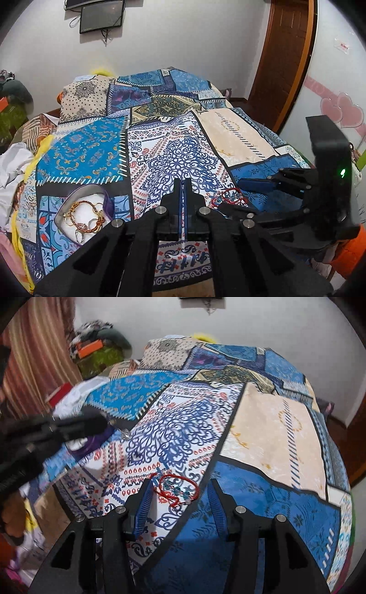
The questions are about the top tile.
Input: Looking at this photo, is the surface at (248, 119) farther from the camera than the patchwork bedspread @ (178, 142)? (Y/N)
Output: Y
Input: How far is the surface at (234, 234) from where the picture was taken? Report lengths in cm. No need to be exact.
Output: 6 cm
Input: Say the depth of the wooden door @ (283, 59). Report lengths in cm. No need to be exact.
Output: 120 cm
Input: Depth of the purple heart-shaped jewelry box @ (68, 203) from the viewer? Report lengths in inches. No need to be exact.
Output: 6 in
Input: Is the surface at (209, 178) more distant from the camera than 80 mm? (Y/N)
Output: Y
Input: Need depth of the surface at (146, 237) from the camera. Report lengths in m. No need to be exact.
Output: 0.06 m
